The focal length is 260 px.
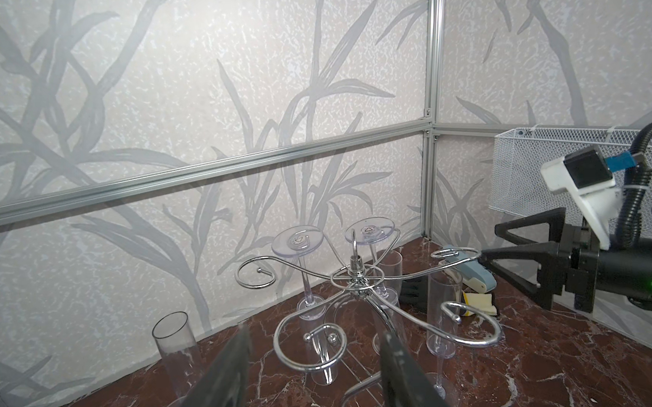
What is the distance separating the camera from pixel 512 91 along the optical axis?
685mm

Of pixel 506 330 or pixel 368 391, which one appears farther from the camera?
pixel 506 330

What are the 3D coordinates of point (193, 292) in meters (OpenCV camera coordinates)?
(-0.337, 0.209, 0.634)

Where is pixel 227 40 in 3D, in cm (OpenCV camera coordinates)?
(-21.3, -32.6, 53.6)

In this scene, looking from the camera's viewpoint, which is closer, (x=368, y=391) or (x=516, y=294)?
(x=368, y=391)

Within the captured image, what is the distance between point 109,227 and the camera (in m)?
0.509

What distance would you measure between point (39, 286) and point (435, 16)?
3.780 ft

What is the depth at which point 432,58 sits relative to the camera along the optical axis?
0.818 meters

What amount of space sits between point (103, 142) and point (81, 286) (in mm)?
284

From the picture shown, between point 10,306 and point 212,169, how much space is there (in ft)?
1.434

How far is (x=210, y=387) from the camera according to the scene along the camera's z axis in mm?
66

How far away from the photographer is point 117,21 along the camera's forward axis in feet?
1.440

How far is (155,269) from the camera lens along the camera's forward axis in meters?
0.575

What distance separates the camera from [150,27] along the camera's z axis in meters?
0.464

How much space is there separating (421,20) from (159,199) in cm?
86.2

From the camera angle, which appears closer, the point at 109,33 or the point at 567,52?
the point at 109,33

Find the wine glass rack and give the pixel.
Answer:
[355,280]

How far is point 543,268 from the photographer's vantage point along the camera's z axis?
0.278 metres
